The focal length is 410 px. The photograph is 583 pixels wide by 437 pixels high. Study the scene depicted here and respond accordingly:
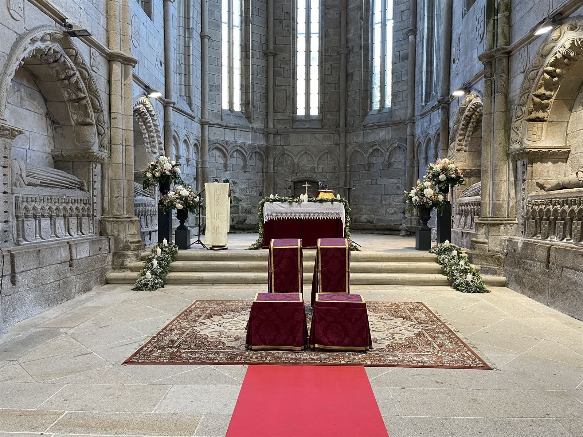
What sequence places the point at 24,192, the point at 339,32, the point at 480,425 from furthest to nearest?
the point at 339,32, the point at 24,192, the point at 480,425

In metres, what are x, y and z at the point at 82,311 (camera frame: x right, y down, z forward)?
(-2.80, 1.24, 5.46)

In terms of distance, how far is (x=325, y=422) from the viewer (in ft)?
8.61

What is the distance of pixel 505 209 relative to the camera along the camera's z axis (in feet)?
24.0

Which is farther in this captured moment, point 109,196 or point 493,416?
point 109,196

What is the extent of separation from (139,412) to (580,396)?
3.20 meters

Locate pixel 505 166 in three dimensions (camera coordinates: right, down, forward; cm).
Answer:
(386, -94, 733)

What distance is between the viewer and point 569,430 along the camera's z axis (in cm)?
255

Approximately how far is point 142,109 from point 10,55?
181 inches

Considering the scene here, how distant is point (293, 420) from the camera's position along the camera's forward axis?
265cm

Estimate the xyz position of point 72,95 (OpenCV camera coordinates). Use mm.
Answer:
(-3659, -2047, 6793)

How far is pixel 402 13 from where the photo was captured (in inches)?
539

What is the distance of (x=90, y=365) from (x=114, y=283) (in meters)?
3.96

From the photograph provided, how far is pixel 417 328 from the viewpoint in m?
4.67

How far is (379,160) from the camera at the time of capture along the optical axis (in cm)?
1450

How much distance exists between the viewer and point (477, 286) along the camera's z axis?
667cm

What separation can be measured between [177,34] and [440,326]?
38.1ft

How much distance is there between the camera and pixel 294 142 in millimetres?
15508

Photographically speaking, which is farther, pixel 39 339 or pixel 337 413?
pixel 39 339

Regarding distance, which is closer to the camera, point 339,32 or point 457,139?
point 457,139

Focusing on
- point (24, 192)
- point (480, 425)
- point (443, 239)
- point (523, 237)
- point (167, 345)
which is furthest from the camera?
point (443, 239)

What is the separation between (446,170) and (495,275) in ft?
7.79

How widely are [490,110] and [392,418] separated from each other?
6647 millimetres
